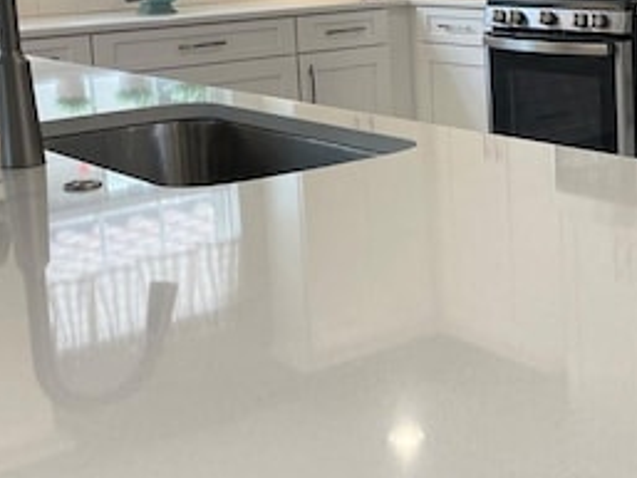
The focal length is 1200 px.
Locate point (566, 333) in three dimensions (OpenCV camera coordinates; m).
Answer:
(0.18, 0.07, 0.88)

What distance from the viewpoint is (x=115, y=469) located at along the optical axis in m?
0.74

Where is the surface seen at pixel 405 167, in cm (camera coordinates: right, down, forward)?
(11, -9, 151)

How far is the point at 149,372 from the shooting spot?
88 cm

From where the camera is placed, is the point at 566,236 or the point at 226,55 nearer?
the point at 566,236

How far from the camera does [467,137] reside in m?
1.71

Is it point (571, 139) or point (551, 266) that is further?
point (571, 139)

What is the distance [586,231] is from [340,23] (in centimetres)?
384

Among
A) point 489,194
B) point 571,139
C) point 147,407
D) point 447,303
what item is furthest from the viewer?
point 571,139

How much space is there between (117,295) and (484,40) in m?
3.71

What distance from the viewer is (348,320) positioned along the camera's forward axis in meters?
0.95

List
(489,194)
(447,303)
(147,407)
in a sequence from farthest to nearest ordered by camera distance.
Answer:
(489,194) > (447,303) > (147,407)

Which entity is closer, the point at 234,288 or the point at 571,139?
the point at 234,288

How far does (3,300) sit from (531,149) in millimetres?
759

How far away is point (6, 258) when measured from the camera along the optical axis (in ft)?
3.98

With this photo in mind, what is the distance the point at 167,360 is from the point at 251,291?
16 cm

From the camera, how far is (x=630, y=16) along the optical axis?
12.7 ft

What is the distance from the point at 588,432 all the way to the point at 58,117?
5.10 ft

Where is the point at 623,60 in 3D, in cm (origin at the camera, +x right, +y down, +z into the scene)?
(103, -60, 393)

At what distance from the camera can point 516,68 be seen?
4.39 meters

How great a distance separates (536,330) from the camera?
89 cm

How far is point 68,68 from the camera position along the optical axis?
286 cm

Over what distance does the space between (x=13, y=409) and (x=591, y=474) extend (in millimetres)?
387
